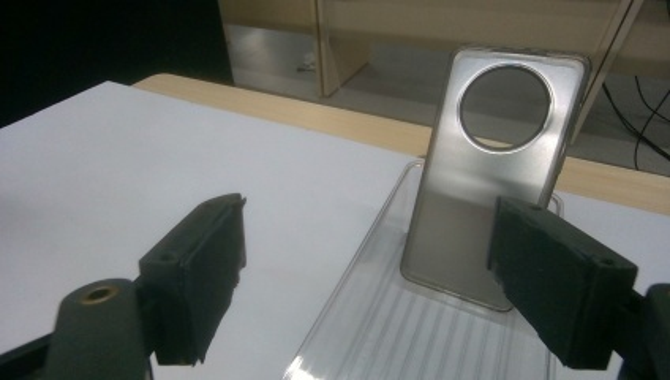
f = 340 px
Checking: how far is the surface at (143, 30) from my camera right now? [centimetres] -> The depth is 132.0 centimeters.
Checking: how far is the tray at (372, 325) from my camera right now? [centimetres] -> The depth is 23.4 centimeters.
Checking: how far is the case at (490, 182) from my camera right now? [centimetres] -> The depth is 22.6 centimeters.
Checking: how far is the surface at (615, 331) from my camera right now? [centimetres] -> The depth is 6.6 centimeters.
